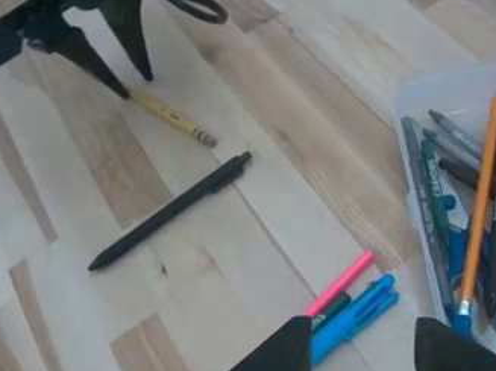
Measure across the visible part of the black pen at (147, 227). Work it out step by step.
Physical size ~ 14.3 cm
Endpoints: (90, 268), (250, 156)
Size in pixels = sqrt((250 - 90)**2 + (268 - 156)**2) = 195 px
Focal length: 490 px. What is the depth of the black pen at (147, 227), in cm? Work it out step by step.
Depth = focal length * physical size / size in pixels = 490 * 14.3 / 195 = 35.9 cm
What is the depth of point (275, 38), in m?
0.436
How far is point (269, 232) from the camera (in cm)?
35.3
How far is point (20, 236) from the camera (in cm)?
38.0
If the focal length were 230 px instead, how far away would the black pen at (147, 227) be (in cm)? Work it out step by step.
Depth = focal length * physical size / size in pixels = 230 * 14.3 / 195 = 16.9 cm
